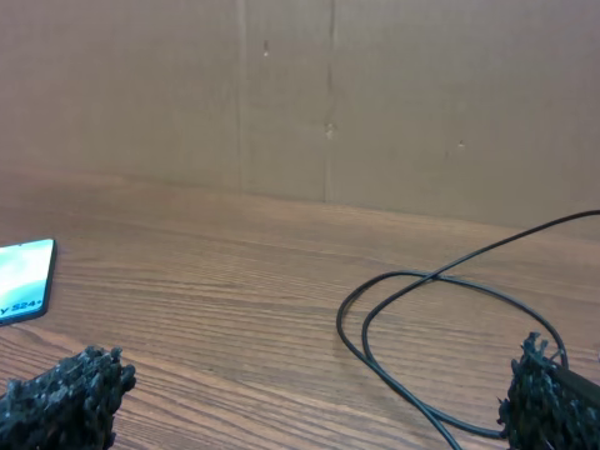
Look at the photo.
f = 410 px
Query: To centre the phone seen at 6,293 in the photo, should the phone seen at 6,293 be slid left or right, as seen from the camera?
Result: right
Query: If something struck the phone seen at 6,293 on its right as seen in the photo, would the phone seen at 6,293 move toward the edge or the middle of the frame?
Result: the edge
